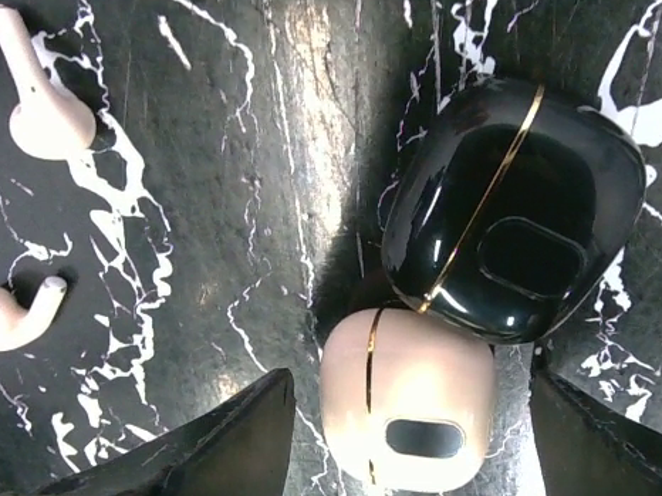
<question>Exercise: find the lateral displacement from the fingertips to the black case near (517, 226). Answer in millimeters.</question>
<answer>right: 21</answer>
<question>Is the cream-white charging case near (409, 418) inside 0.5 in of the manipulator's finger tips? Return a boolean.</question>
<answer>false</answer>
